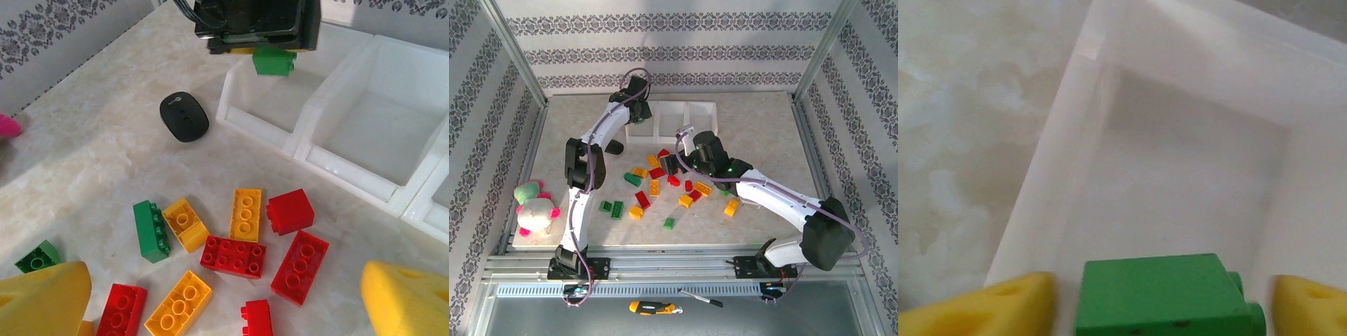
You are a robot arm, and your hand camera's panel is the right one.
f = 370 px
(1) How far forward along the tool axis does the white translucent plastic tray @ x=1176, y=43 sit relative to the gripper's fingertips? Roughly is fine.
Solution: 9 cm
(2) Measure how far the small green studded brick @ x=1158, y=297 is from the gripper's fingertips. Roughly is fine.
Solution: 1 cm
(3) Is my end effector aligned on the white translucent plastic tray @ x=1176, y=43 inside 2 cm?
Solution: nope
